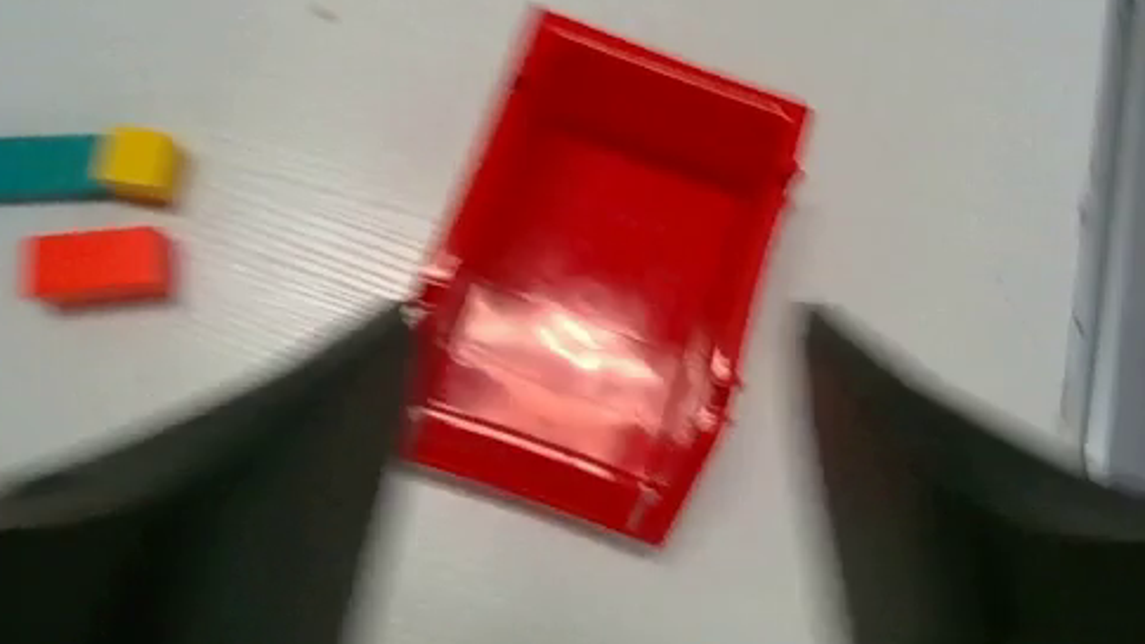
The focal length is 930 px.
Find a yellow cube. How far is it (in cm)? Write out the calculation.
Location: (138, 161)
Edge pixels: (131, 199), (145, 127)
Size in pixels = sqrt((145 - 131)**2 + (199 - 127)**2) = 73 px
Physical size ~ 3.1 cm
Distance = focal length * physical size / size in pixels = 930 * 3.1 / 73 = 39.5 cm
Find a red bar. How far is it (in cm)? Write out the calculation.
Location: (116, 265)
Edge pixels: (25, 274), (171, 262)
Size in pixels = sqrt((171 - 25)**2 + (274 - 262)**2) = 146 px
Physical size ~ 5.5 cm
Distance = focal length * physical size / size in pixels = 930 * 5.5 / 146 = 35.0 cm
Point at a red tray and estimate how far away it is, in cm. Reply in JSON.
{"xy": [589, 284], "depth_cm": 41.4}
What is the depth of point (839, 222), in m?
0.440
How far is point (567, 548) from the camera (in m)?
0.381
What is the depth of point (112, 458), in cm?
8.6
